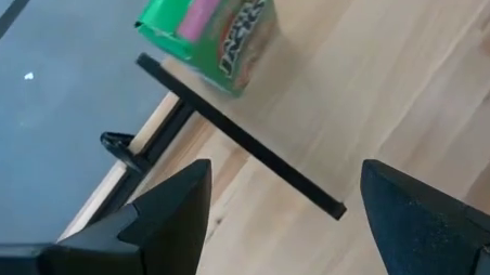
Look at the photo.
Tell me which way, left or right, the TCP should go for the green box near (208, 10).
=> Left, judging by the image.
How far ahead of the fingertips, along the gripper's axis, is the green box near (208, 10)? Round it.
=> Around 10 centimetres forward.
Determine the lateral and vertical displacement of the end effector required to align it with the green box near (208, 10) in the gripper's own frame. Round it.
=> It's 4 centimetres left and 4 centimetres up.
